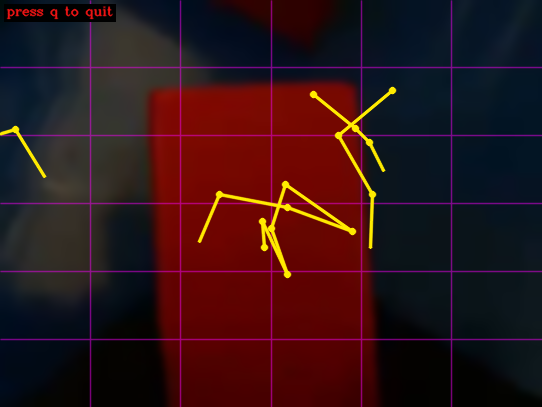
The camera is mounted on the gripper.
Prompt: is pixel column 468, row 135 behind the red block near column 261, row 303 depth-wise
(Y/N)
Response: Y

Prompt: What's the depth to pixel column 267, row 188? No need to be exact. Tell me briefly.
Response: The depth is 8 centimetres.

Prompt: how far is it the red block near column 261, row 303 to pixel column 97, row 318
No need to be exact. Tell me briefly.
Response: They're about 4 centimetres apart.

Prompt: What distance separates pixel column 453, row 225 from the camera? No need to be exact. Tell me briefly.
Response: Roughly 12 centimetres from the viewpoint.

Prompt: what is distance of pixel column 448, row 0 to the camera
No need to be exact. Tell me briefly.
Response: Close to 13 centimetres.

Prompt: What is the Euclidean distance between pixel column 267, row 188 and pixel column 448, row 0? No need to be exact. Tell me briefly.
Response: I'd say 7 centimetres.

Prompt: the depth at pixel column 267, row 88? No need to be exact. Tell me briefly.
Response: Maybe 8 centimetres.

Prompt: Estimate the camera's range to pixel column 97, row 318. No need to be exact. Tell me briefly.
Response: It's 11 centimetres away.

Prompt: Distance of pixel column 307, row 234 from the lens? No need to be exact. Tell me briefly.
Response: Approximately 8 centimetres.

